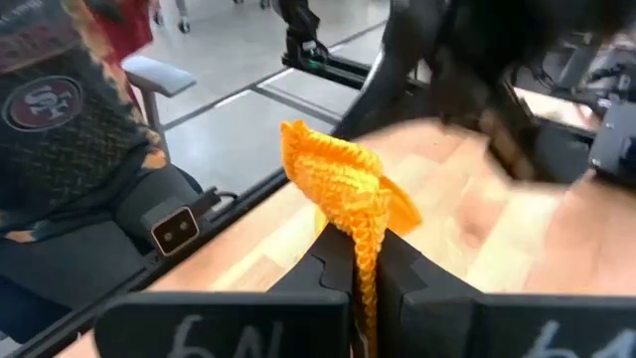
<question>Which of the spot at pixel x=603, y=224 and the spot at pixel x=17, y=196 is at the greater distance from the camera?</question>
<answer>My answer is the spot at pixel x=17, y=196.</answer>
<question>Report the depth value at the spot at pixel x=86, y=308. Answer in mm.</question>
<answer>I'd estimate 302 millimetres.</answer>
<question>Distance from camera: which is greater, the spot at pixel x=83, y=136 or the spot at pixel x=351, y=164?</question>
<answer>The spot at pixel x=83, y=136 is the more distant one.</answer>
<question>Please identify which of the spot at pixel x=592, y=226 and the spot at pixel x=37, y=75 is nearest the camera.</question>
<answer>The spot at pixel x=592, y=226 is in front.</answer>
